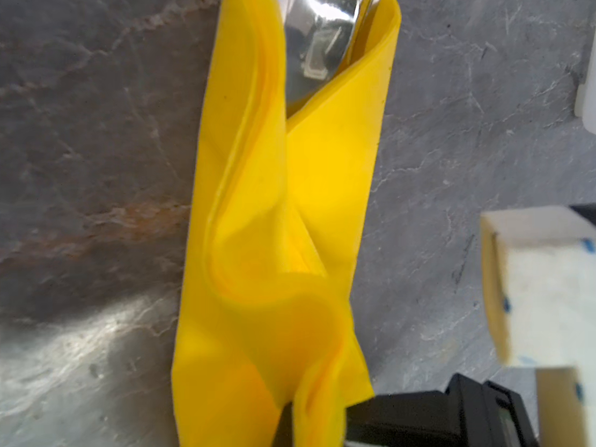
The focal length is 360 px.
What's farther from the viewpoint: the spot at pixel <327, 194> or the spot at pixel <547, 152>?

The spot at pixel <547, 152>

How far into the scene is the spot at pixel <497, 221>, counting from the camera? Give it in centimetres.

~8.9 cm

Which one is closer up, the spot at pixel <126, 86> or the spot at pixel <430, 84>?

The spot at pixel <126, 86>

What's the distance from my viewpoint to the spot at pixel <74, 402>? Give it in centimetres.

~10.9 cm

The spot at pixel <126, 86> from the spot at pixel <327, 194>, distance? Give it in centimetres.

~6.4 cm

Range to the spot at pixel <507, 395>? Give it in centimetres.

~14.1 cm

